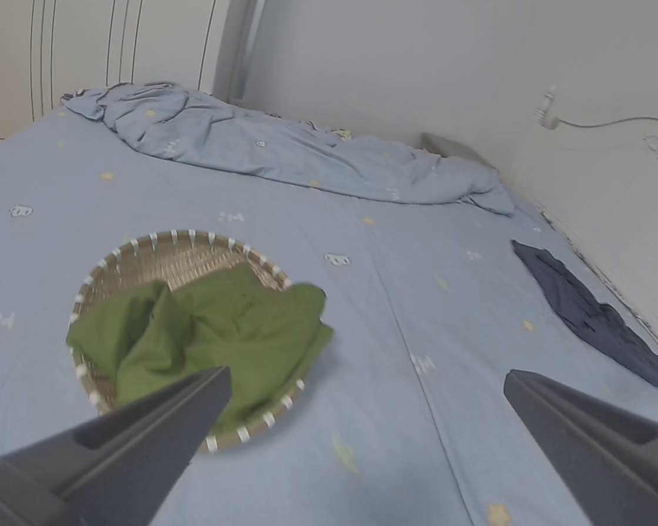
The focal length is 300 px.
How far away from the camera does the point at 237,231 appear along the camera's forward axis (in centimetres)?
57.6

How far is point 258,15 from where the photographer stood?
124.1cm

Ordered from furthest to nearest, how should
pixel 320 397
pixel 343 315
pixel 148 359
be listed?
1. pixel 343 315
2. pixel 320 397
3. pixel 148 359

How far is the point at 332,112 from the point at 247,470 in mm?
1780

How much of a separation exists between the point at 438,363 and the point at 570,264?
0.857 meters

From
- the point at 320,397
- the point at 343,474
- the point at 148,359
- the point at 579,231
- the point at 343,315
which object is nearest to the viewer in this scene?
the point at 148,359

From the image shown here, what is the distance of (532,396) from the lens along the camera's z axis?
0.248 ft

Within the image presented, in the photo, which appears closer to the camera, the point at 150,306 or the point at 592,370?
the point at 150,306

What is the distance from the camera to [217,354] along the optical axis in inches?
11.38

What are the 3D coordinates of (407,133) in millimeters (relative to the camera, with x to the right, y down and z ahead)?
(501, -835, 1805)

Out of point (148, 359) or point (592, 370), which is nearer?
point (148, 359)

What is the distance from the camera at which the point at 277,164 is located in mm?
776

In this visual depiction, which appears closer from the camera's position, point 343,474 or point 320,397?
point 343,474

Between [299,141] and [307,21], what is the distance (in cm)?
101.2

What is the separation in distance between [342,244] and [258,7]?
142.9 cm

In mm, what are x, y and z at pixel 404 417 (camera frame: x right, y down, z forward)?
(96, 211, 381)

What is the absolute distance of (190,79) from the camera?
1.027 m

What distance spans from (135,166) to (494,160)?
73.26 inches

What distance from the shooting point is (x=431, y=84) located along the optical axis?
1588mm

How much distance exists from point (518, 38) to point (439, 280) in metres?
1.883

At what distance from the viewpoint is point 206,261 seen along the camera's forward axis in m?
0.431

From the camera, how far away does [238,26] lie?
45.51 inches

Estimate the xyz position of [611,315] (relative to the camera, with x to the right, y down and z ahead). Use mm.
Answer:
(772, 175, 626)
